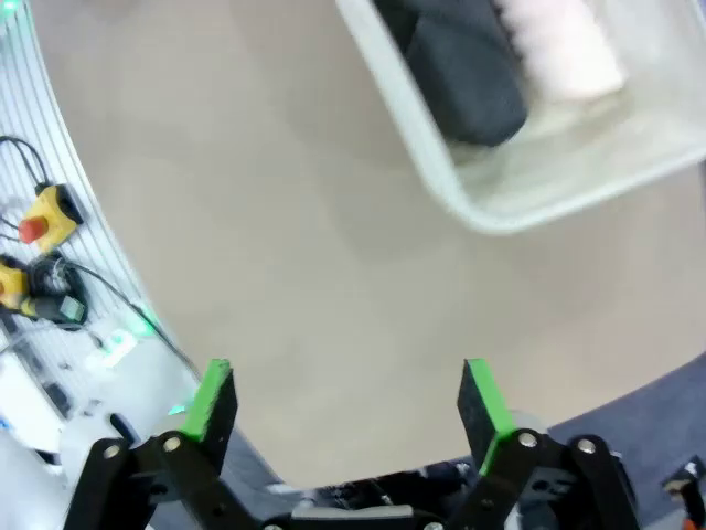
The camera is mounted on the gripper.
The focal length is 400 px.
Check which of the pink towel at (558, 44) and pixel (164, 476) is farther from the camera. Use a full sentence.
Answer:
When the pink towel at (558, 44) and pixel (164, 476) are compared by camera distance, the farther is the pink towel at (558, 44).
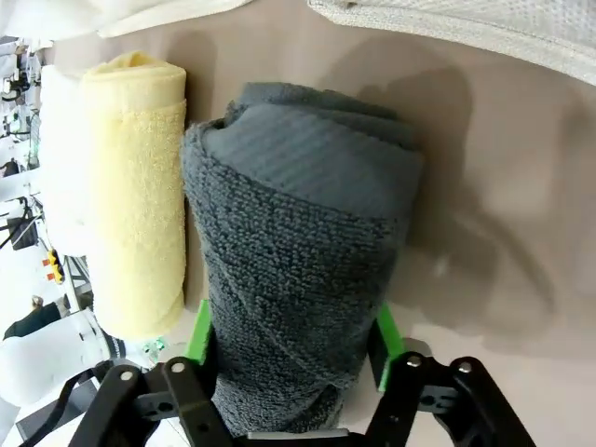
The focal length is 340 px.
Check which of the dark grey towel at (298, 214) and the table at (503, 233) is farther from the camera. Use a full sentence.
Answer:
When the dark grey towel at (298, 214) and the table at (503, 233) are compared by camera distance, the farther is the table.
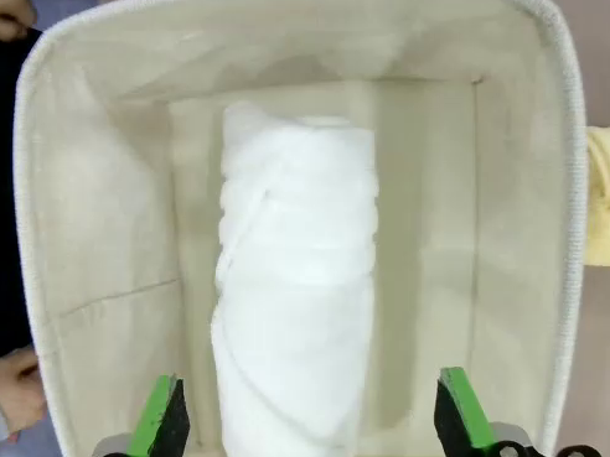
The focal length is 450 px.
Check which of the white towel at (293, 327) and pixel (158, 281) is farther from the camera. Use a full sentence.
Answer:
When the white towel at (293, 327) and pixel (158, 281) are compared by camera distance, the farther is pixel (158, 281).
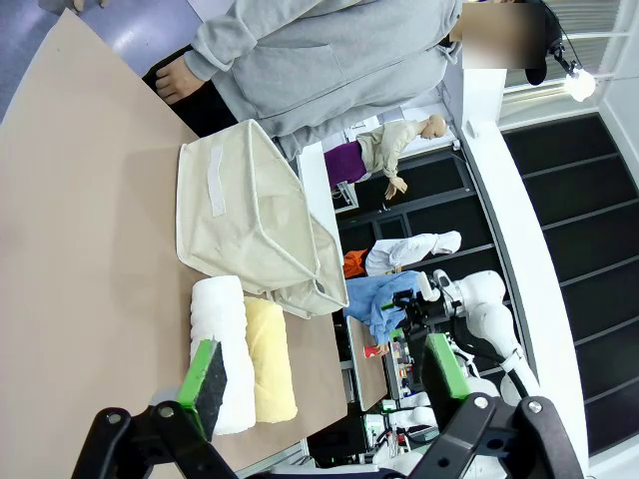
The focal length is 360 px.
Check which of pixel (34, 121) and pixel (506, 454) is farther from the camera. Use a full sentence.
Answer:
When pixel (34, 121) and pixel (506, 454) are compared by camera distance, the farther is pixel (34, 121).
